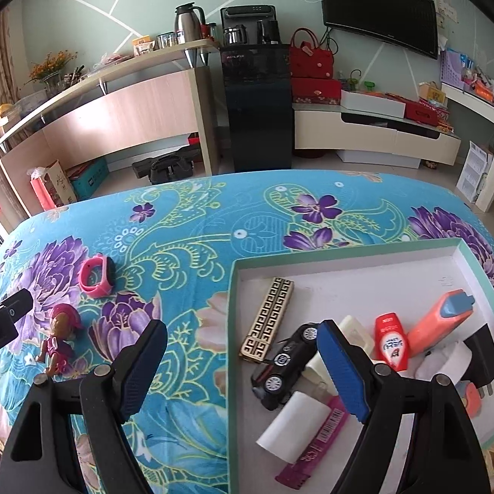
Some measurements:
Q: Direction check: does moving the gold patterned case located at (268, 319) to the teal-rimmed white box located at (348, 251) mean going left or right in the image?
A: right
Q: Which way does the red bottle located at (391, 342) need to move, left or right, to be horizontally centred in the photo?
A: left
Q: Which way, up or down in the image, would the teal-rimmed white box located at (348, 251) have to slide to end up at the black toy car located at (285, 365)?
A: down
Q: Looking at this image, is the black toy car located at (285, 365) placed to the right or the left of the red bottle located at (391, 342)?
A: left
Q: Should the red bottle located at (391, 342) go down or up in the frame in order to reach the teal-rimmed white box located at (348, 251)?
A: up
